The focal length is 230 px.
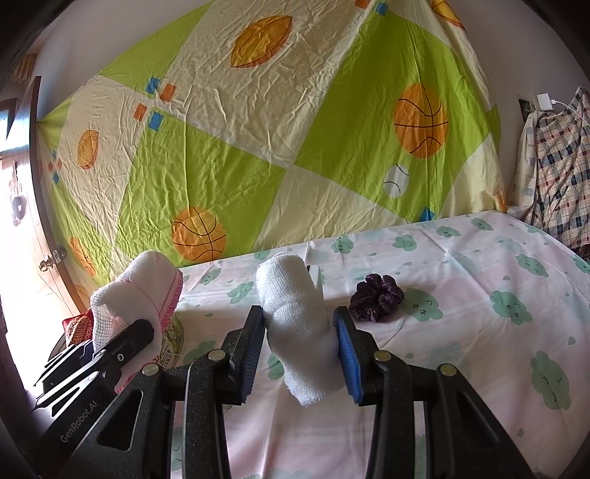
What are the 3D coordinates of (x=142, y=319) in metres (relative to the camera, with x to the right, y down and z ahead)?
(-0.108, 0.046, 0.126)

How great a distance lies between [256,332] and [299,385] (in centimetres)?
3.5

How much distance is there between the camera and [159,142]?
394 mm

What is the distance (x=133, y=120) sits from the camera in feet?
1.204

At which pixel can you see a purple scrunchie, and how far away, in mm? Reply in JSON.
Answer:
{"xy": [376, 299], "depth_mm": 231}

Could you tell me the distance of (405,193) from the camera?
0.429 meters

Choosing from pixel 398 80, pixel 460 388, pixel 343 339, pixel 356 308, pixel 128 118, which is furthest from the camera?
pixel 128 118

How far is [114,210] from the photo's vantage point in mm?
470

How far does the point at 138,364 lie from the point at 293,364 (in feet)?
0.362

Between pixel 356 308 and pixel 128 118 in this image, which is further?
pixel 128 118

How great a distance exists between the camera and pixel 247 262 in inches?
19.17

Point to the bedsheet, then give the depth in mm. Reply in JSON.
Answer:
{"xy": [479, 280], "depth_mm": 223}

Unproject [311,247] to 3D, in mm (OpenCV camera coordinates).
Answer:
(27, -13, 465)

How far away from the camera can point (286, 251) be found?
0.484m

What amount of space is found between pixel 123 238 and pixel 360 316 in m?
0.640

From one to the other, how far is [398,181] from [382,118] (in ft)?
0.450

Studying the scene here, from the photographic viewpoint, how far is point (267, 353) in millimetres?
227

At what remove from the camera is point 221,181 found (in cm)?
43.2

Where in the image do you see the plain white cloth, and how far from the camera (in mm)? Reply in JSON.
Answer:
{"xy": [295, 317], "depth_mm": 105}

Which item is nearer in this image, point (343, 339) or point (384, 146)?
point (343, 339)
